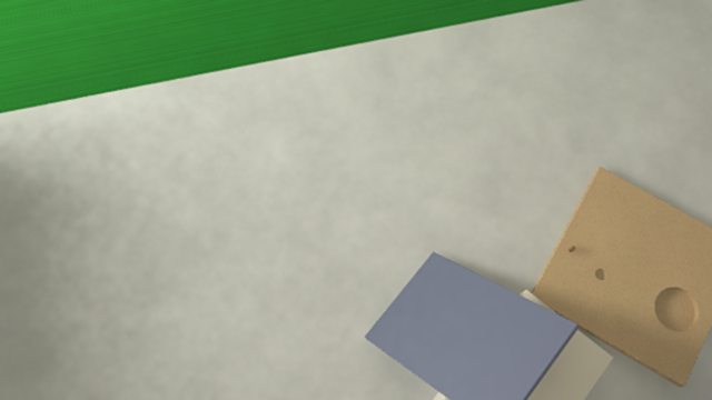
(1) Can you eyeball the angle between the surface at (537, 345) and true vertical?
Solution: 50°.
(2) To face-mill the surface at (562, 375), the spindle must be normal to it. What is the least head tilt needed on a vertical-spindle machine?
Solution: 0°.
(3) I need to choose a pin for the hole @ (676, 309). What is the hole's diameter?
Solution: 4 cm.
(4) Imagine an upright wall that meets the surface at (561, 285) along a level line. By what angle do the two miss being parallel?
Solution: 90°.
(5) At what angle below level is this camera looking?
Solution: 74°.
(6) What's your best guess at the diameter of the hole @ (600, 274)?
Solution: 1 cm.
